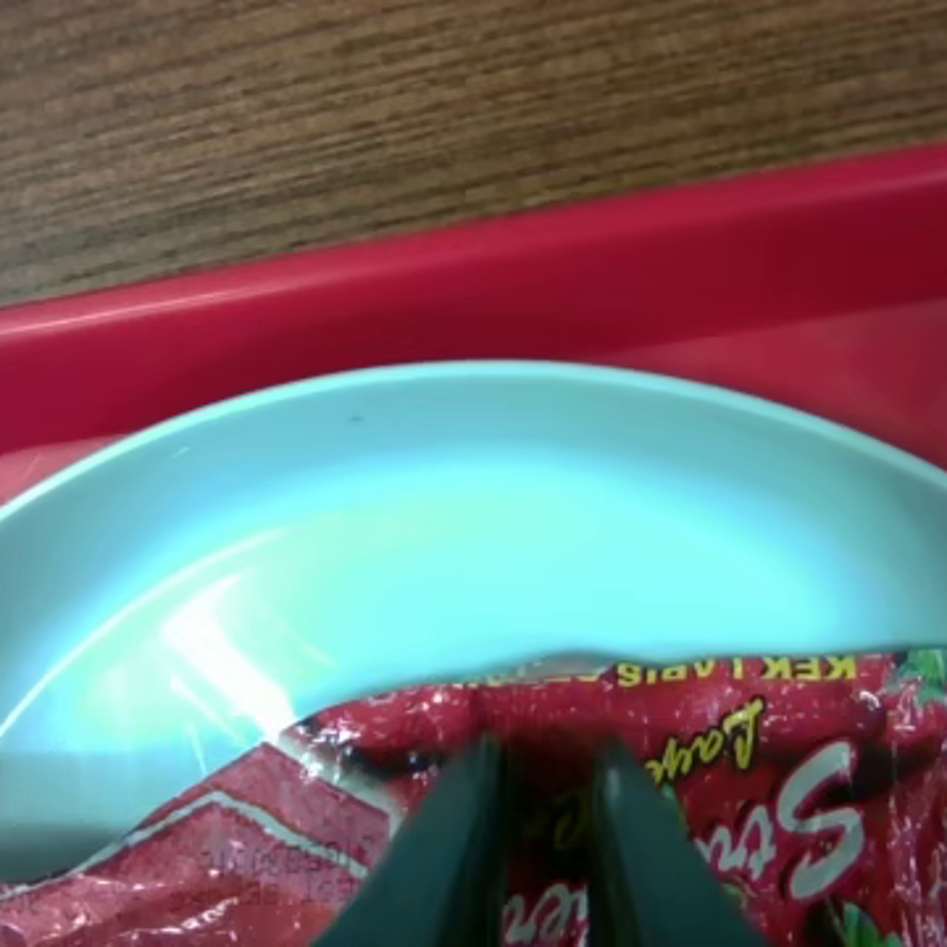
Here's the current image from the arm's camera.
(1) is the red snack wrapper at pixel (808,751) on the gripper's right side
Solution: Yes.
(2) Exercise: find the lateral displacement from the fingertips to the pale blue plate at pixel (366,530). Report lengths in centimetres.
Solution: I need to move sideways to line up with the pale blue plate at pixel (366,530), and the move is 2.0 cm to the left.
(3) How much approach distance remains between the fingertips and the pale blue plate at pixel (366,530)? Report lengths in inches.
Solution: Ignoring sideways offset, the pale blue plate at pixel (366,530) is ahead of the fingertips along the tool axis by 0.5 in.
